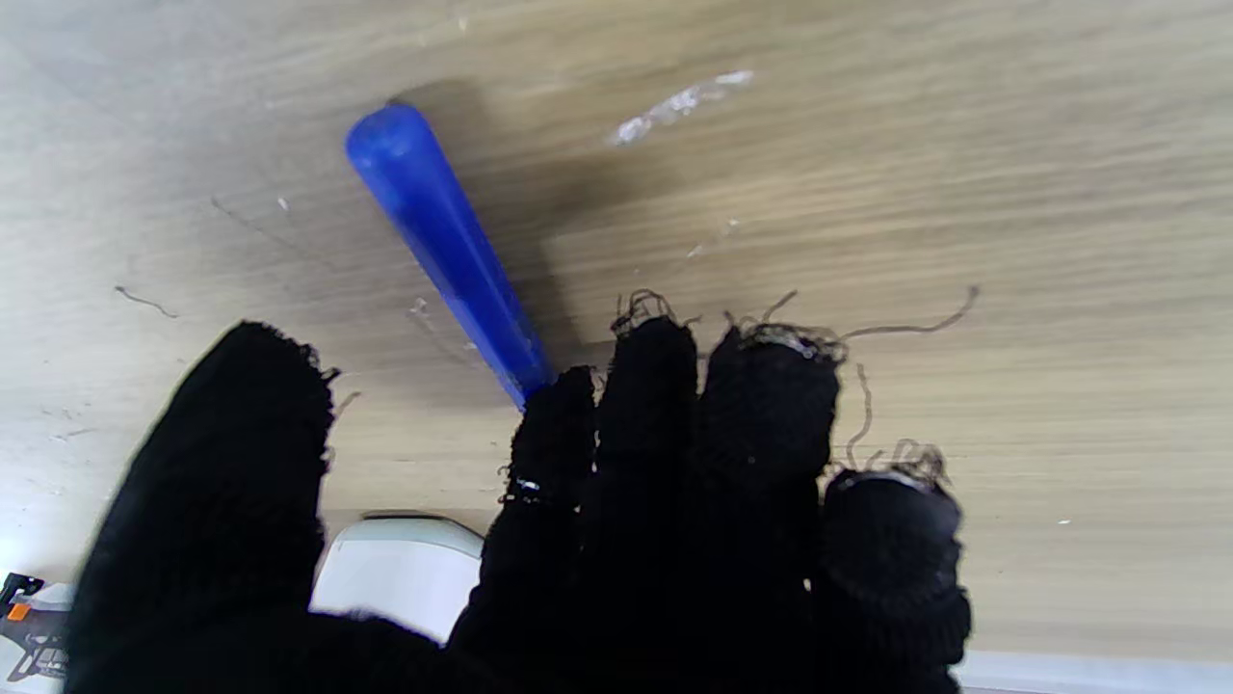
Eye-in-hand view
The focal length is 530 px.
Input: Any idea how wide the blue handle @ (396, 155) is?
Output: approximately 0.013 meters
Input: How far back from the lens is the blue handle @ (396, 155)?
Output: approximately 0.082 meters
